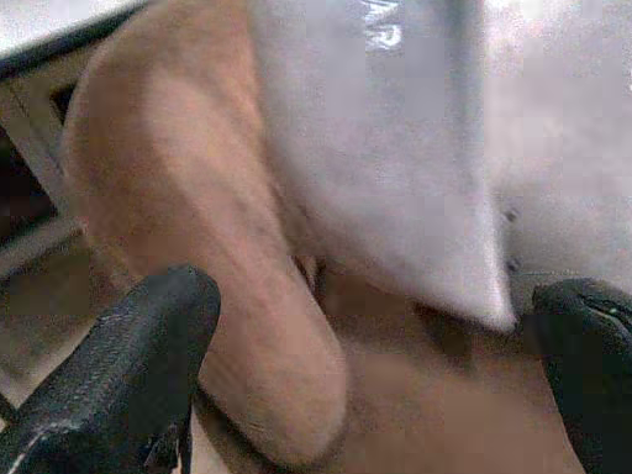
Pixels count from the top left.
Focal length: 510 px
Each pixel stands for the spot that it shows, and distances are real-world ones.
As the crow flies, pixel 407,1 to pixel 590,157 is 26.4 cm.
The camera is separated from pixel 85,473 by 6.0 cm.
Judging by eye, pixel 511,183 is 51.2 cm from the camera.
